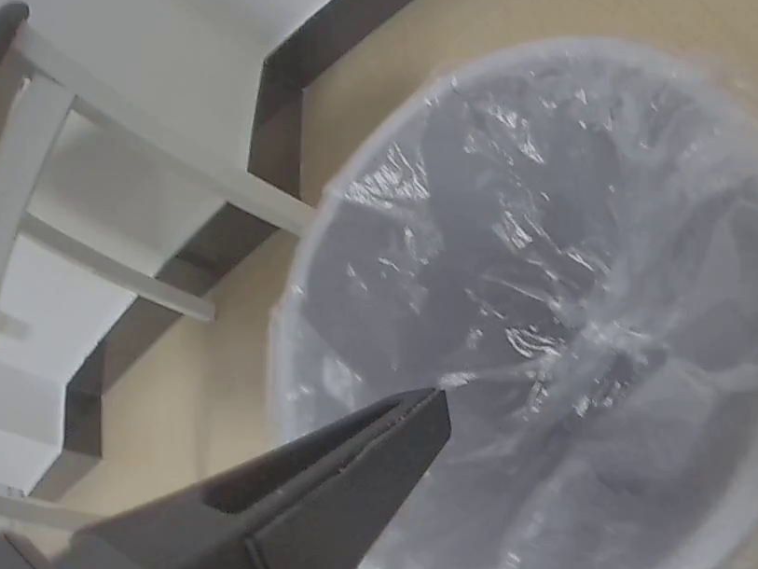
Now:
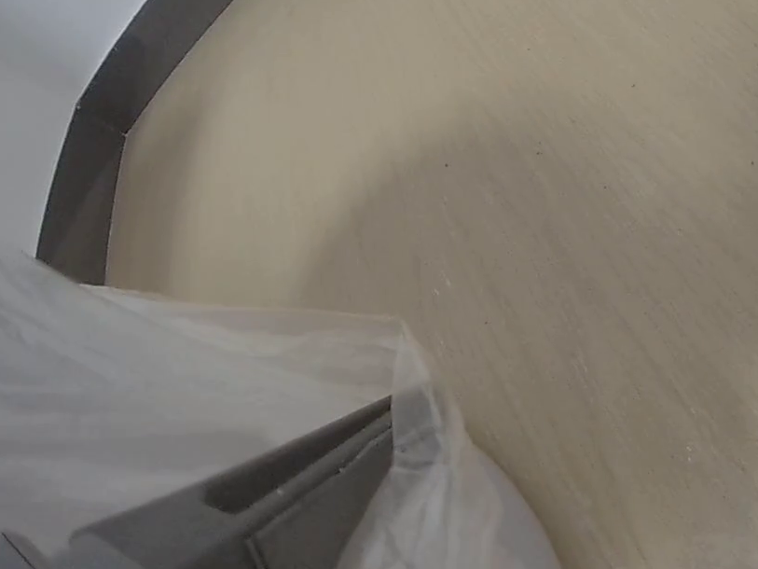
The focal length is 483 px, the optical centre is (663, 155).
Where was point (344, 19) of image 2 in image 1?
[570, 25]
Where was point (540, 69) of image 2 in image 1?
[742, 76]
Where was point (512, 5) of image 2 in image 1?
[715, 35]
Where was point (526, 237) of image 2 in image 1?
hidden
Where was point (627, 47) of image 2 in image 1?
out of view
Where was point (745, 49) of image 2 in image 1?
out of view
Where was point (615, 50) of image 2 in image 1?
out of view
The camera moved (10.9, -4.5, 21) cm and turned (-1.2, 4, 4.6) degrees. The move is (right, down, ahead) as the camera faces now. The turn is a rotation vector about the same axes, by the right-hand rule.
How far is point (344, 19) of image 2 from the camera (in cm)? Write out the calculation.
In image 1: (570, 25)
Lens distortion: too large to triangulate
Depth by eye ≈ 36.5 cm
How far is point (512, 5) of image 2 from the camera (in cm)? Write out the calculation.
In image 1: (715, 35)
Lens distortion: too large to triangulate
Depth by eye ≈ 30.0 cm
